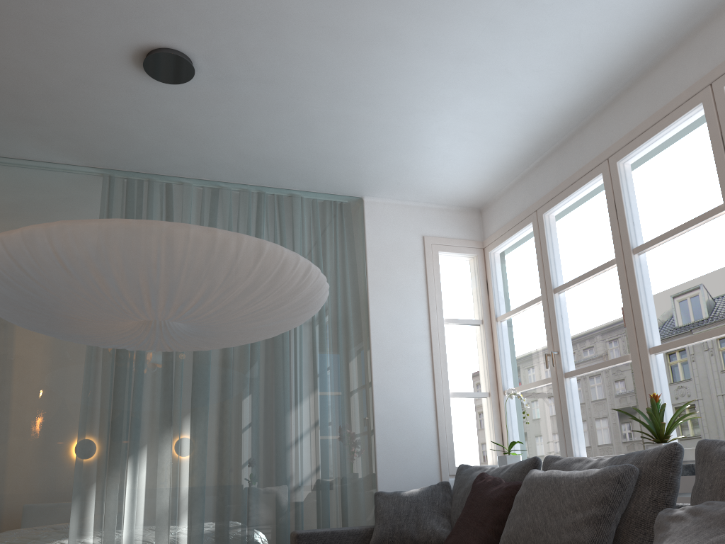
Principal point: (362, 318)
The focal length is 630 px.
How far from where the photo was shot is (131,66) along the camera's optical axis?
3034 mm

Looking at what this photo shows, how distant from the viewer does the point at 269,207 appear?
13.9ft

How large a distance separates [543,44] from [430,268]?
1828 mm

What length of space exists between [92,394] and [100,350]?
255 millimetres

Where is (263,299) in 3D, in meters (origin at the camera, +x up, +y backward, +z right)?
(0.08, -2.42, -0.38)

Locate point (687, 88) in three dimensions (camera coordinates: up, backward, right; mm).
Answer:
(1086, -2956, 1536)

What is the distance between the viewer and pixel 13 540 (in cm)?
328

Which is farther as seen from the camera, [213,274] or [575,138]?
[575,138]

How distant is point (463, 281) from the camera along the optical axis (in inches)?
1290

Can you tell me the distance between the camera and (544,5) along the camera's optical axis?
276cm

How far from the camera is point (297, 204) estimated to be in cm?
433

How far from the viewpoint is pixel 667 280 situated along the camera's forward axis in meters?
26.1

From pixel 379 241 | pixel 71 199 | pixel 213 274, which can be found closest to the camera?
pixel 213 274

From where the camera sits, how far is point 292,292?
247 centimetres

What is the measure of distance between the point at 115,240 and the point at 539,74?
91.5 inches

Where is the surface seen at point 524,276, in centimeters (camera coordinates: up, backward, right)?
(206, -3034, 784)

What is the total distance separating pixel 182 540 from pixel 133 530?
0.27 meters

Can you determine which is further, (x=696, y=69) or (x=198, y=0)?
(x=696, y=69)

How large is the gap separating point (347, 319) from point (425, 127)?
4.39ft

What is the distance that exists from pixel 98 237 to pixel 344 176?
2407 millimetres

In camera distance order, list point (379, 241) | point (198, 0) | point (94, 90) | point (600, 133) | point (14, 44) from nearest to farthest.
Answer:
point (198, 0), point (14, 44), point (94, 90), point (600, 133), point (379, 241)

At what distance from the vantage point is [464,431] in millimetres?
31399

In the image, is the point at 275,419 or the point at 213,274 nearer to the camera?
the point at 213,274
